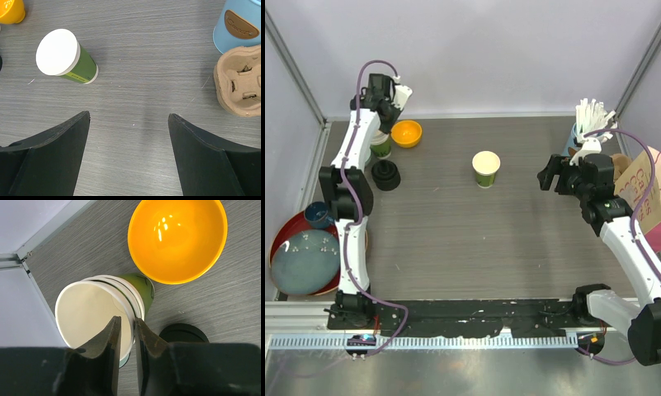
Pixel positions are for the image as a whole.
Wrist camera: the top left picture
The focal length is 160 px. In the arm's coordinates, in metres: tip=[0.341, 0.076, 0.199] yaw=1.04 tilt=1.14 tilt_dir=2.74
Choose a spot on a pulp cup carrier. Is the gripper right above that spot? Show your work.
Pulp cup carrier: at (240, 83)
Spot straight below the gripper: (154, 128)
Offset right in the picture: about 0.153 m
Offset up in the picture: about 0.070 m
Picture right, in the arm's axes = (cos(yaw), sin(yaw)) = (cos(1.04), sin(1.04)) = (0.506, 0.862)
Picture up, in the arm's axes = (-sin(yaw), cos(yaw)) = (-0.862, 0.506)
Move = offset right * picture right + offset up * picture up = 0.153 * (0.506, 0.862) + 0.070 * (-0.862, 0.506) = (0.017, 0.167) m
Goal = tip + move = (0.341, 0.076) + (0.017, 0.167) = (0.358, 0.243) m
Distance to move = sqrt(0.017^2 + 0.167^2) = 0.168 m
Lined up (within 0.02 m)? 0.168 >= 0.02, so no
